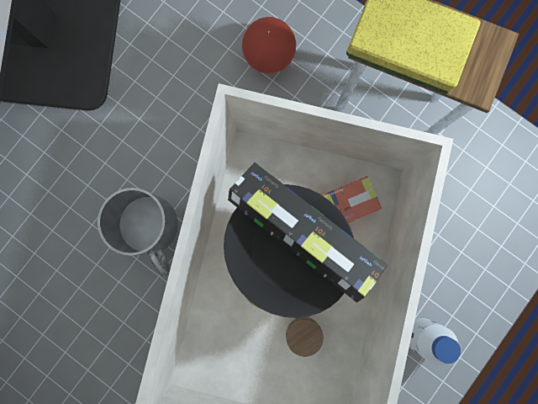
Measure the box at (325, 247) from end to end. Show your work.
Real span: about 18.4 cm
Edges: (238, 179), (373, 284)
Apparent span = sqrt((373 - 238)^2 + (284 - 179)^2) = 171 px
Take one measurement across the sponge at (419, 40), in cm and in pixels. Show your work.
Real span: about 10.9 cm
Edges: (360, 18), (466, 58)
Apparent span = sqrt((466 - 360)^2 + (58 - 18)^2) = 113 px
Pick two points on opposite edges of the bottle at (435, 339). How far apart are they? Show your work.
Real span: about 4.6 cm
Edges: (426, 359), (443, 325)
Apparent span = sqrt((443 - 426)^2 + (359 - 325)^2) = 38 px
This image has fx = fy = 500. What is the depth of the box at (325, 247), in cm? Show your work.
Distance from the camera = focal length * real span / apparent span = 500 * 18.4 / 171 = 53.8 cm
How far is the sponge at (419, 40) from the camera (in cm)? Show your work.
Distance from the camera = focal length * real span / apparent span = 500 * 10.9 / 113 = 48.2 cm
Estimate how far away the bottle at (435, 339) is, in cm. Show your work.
Distance from the camera = focal length * real span / apparent span = 500 * 4.6 / 38 = 60.5 cm
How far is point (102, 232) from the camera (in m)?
0.612
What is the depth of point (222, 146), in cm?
61.2
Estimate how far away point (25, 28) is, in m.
0.645
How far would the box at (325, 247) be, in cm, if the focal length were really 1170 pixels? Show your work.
Distance from the camera = focal length * real span / apparent span = 1170 * 18.4 / 171 = 125.9 cm
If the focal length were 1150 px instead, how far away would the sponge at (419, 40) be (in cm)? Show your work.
Distance from the camera = focal length * real span / apparent span = 1150 * 10.9 / 113 = 110.9 cm
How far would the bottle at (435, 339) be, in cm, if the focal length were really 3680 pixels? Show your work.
Distance from the camera = focal length * real span / apparent span = 3680 * 4.6 / 38 = 445.5 cm
